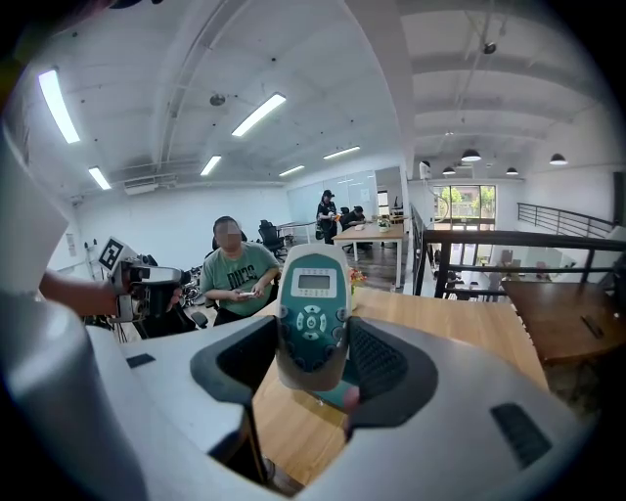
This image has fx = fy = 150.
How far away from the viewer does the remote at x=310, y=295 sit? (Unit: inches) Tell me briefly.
In this image, the depth of the remote at x=310, y=295 is roughly 3.9 inches.
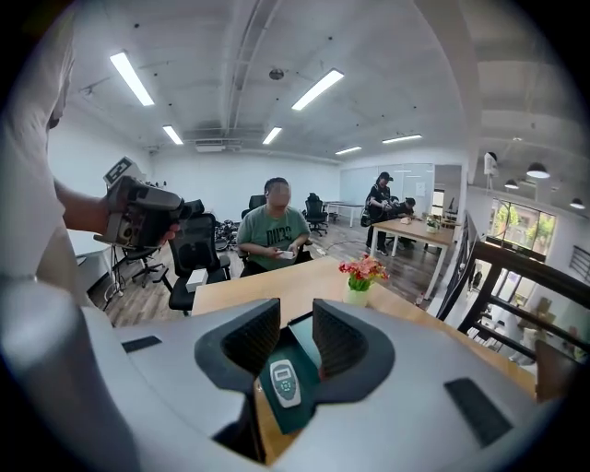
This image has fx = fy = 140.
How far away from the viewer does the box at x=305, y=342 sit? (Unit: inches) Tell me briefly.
In this image, the depth of the box at x=305, y=342 is roughly 11.6 inches.
